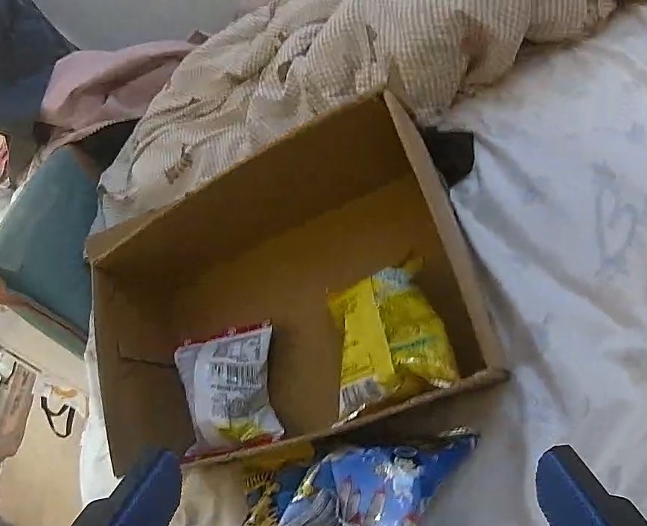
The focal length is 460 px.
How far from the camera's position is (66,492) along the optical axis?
127.8 cm

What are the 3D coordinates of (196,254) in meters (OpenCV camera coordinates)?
(-0.112, -0.009, 0.396)

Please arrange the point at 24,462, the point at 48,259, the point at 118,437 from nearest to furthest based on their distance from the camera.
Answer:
1. the point at 118,437
2. the point at 48,259
3. the point at 24,462

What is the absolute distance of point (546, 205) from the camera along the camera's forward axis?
0.327 m

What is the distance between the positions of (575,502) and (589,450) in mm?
165

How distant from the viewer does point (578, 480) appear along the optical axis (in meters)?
0.079

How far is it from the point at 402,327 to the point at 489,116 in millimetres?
278

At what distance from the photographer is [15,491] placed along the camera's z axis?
1.546 m

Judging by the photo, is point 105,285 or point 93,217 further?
point 93,217

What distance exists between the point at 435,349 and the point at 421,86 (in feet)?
1.016

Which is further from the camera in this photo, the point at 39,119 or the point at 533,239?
the point at 39,119

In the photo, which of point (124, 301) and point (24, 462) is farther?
point (24, 462)

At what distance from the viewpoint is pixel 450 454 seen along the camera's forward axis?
23.7 cm

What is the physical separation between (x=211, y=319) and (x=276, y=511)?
0.655 feet

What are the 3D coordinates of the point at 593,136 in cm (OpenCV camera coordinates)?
(22.9, -11.7, 33.9)

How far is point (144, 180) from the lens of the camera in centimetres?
77.1

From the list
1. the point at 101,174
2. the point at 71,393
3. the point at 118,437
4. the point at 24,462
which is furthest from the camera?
the point at 24,462

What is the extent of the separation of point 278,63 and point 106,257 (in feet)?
1.279

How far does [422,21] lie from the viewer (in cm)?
42.3

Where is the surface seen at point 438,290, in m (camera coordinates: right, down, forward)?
(0.082, 0.019, 0.320)

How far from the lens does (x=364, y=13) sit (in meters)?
0.481

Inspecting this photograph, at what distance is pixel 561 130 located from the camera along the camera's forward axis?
36.7 centimetres

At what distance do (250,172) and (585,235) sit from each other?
24.2 cm
